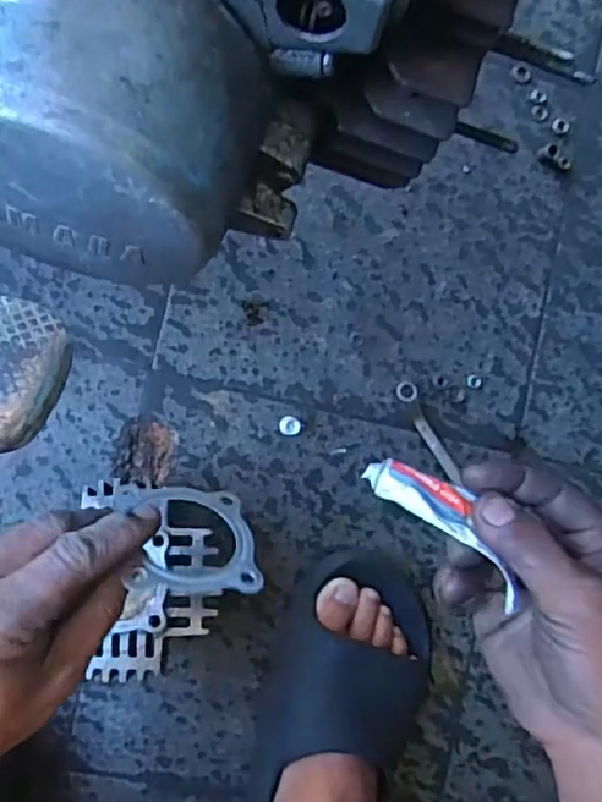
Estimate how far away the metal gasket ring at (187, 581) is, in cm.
33.1
